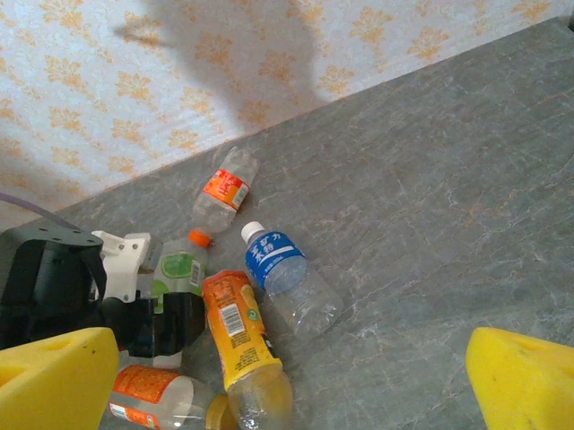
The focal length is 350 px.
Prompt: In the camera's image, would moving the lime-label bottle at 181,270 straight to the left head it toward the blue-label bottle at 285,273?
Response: no

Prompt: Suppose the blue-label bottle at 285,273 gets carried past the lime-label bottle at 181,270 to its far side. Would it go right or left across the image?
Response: left

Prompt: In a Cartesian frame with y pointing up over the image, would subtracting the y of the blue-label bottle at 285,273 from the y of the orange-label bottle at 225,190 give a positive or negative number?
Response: positive

